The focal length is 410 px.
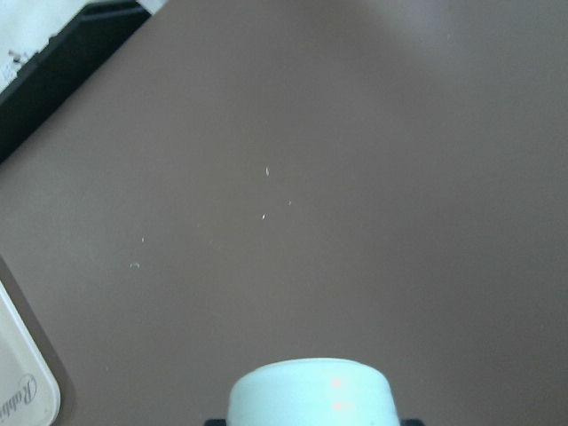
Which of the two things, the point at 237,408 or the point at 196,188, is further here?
the point at 196,188

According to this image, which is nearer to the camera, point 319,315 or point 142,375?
point 319,315

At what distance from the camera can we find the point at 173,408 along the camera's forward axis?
41.8 cm

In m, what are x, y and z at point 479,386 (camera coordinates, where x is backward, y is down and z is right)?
(-0.343, 0.142, 0.162)

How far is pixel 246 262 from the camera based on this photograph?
38.9 cm

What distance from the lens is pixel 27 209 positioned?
449mm

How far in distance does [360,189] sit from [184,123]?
0.18m

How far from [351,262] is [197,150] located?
0.18 m

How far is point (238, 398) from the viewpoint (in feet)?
0.47

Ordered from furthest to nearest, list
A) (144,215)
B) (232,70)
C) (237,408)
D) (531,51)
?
(144,215) > (232,70) > (531,51) > (237,408)

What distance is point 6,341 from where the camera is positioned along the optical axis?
18.12 inches

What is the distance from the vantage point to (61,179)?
43.6 centimetres

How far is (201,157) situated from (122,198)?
0.316 ft

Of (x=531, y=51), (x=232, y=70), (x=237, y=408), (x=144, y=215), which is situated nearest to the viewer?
(x=237, y=408)

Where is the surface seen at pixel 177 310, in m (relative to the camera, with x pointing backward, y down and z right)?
(-0.411, 0.094, -0.107)

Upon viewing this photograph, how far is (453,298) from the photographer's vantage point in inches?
13.55

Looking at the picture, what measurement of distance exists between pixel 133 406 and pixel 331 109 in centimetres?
35.9

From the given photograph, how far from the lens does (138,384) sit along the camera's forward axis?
0.43 meters

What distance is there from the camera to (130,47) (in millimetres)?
405

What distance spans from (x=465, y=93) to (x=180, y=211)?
0.27m

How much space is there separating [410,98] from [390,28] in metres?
0.06

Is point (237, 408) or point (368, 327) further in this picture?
point (368, 327)

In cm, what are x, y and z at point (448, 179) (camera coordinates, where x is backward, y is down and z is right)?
(-33.9, -2.9, 13.5)
